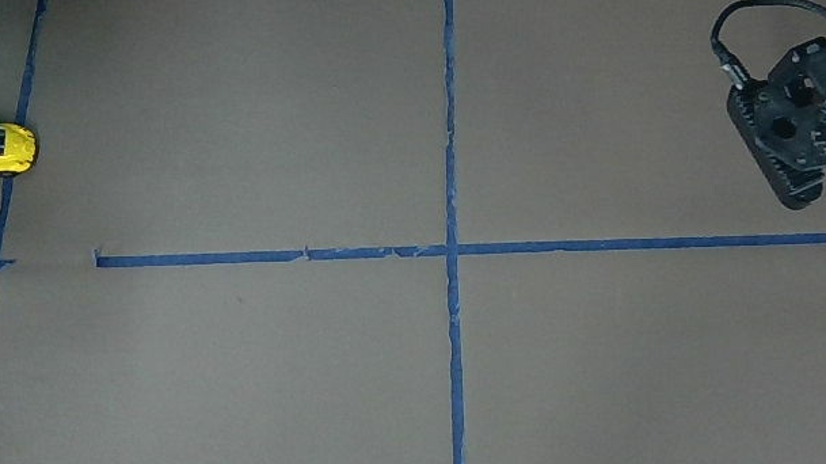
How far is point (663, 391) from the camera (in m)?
0.79
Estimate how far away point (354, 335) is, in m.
0.80
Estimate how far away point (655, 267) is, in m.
0.84
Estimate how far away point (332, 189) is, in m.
0.85
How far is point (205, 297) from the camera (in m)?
0.81
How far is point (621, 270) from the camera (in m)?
0.83
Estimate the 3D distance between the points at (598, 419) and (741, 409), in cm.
12.1
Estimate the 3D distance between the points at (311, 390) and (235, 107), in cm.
27.6
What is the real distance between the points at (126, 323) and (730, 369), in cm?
51.6
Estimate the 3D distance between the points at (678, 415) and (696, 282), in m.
0.12
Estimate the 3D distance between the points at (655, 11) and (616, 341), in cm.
33.7
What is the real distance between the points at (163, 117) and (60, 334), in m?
0.21
